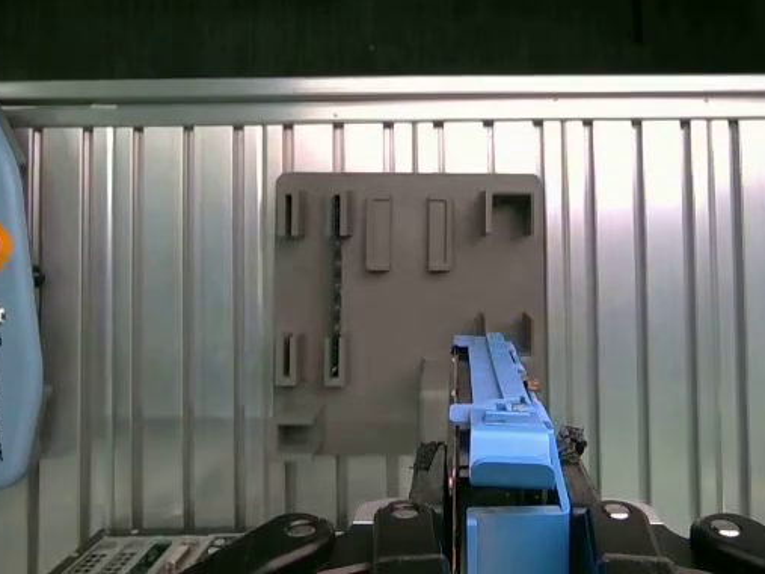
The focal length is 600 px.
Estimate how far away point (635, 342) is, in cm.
47.1
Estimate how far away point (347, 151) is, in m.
0.469
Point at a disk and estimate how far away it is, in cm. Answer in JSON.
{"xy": [495, 401], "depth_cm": 16.0}
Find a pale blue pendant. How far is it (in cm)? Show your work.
Pixel: (2, 349)
Opposite edges: (11, 127), (11, 485)
Apparent span = 485 - 127 = 358 px
Real span ≈ 25.9 cm
Distance from the camera = focal length * real span / apparent span = 600 * 25.9 / 358 = 43.4 cm
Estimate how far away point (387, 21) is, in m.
1.284
